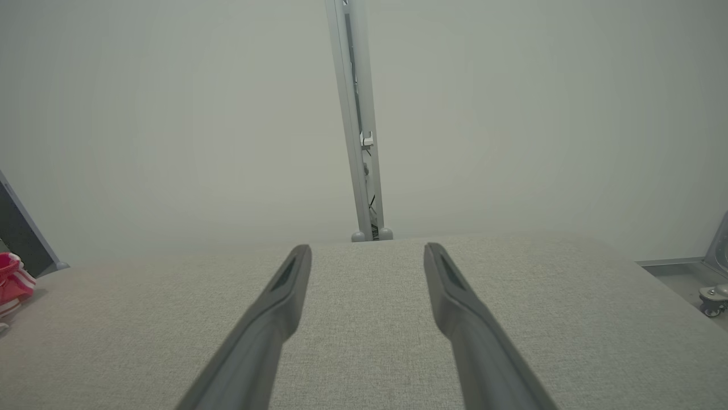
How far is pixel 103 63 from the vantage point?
24.60 inches

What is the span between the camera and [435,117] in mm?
659

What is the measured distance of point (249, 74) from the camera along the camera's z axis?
0.633 m

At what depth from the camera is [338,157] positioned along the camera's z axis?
0.710 m

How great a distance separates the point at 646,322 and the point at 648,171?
633 millimetres

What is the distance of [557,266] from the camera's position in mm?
369

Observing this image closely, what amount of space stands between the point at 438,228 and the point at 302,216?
38.0 cm

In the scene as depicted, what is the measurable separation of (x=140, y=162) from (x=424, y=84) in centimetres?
74.7

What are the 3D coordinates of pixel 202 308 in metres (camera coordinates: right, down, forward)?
(-0.207, 0.103, 0.356)

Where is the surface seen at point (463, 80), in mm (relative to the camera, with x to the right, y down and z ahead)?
(222, -329, 620)

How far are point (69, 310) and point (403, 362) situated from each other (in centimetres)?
49.0

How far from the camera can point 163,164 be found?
2.383 feet

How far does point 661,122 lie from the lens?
0.623 metres

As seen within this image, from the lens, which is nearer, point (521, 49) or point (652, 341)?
point (652, 341)

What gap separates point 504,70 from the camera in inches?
23.80

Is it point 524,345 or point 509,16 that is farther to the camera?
point 509,16

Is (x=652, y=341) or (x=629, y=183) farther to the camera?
(x=629, y=183)
